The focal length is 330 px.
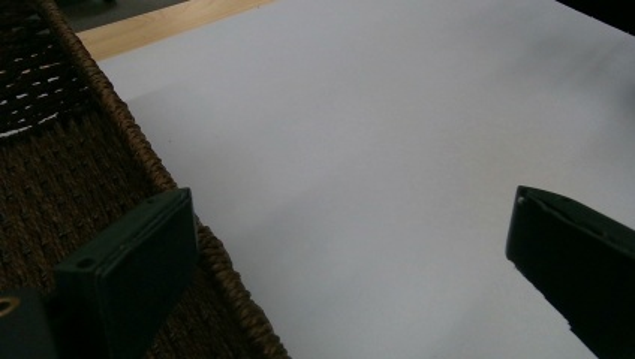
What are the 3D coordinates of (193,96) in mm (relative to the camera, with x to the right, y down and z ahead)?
(-118, -80, 310)

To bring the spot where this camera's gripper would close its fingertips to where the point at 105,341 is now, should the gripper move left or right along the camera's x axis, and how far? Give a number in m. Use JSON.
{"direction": "left", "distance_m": 0.047}

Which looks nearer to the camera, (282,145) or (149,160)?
(149,160)

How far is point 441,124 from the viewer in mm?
317

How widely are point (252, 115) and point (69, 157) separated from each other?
14.8 cm

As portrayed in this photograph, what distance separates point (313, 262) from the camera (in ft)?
0.745

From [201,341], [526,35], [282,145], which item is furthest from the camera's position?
[526,35]

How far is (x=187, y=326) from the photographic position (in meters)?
0.191

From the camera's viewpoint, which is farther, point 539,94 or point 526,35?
point 526,35

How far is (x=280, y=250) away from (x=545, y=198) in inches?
6.98

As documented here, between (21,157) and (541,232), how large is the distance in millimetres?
329

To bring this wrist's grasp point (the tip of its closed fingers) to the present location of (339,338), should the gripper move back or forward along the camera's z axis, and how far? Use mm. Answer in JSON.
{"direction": "forward", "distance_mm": 87}

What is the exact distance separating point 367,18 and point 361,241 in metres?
0.310

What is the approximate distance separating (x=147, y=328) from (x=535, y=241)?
0.092 metres

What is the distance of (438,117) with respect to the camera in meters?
0.322

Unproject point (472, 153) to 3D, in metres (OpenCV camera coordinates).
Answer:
(0.143, -0.024, 0.299)

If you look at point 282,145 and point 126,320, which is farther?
point 282,145

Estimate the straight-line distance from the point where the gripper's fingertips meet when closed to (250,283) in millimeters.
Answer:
130

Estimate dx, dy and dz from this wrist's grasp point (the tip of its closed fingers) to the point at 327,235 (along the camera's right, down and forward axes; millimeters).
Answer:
(-3, 34, 126)

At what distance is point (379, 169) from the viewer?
0.913ft

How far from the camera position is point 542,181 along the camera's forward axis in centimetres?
28.7

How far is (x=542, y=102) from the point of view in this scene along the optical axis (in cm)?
35.0

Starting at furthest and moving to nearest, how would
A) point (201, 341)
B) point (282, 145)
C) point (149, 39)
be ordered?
1. point (149, 39)
2. point (282, 145)
3. point (201, 341)

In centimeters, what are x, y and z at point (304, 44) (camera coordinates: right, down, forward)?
(-1.5, -15.6, 37.2)

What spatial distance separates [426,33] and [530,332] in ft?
1.133

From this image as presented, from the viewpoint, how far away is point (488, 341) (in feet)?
0.679

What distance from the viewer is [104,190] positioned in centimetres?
23.7
